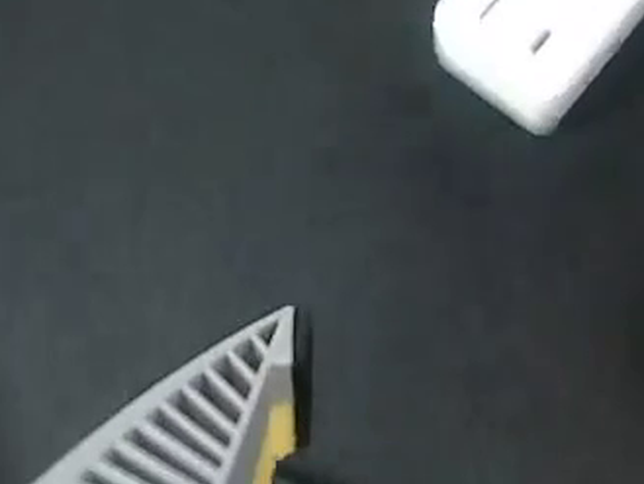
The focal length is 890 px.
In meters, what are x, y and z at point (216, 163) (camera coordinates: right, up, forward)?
(-0.023, 0.017, 0.198)

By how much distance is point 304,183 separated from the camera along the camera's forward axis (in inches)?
7.56

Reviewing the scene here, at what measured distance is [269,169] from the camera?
19.4 cm

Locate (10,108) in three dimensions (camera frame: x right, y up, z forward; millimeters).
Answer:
(-74, 32, 214)

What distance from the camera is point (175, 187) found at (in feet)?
0.66

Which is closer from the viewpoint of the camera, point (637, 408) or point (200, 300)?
point (637, 408)

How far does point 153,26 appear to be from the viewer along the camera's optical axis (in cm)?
20.4

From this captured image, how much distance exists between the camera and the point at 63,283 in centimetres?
20.7

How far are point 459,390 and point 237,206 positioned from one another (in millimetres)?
62

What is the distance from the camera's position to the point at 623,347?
6.78 inches

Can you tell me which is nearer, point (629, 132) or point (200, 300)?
point (629, 132)

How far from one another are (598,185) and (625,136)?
0.036 feet

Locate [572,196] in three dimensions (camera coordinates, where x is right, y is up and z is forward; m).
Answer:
(0.050, 0.009, 0.176)

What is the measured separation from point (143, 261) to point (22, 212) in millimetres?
34

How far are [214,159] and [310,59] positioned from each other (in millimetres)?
31

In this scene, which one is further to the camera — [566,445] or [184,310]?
[184,310]

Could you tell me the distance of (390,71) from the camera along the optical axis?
18.8 centimetres

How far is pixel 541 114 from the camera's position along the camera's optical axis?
166 millimetres

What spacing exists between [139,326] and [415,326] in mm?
62

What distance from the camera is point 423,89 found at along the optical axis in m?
0.19

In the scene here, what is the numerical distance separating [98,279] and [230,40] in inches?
2.43
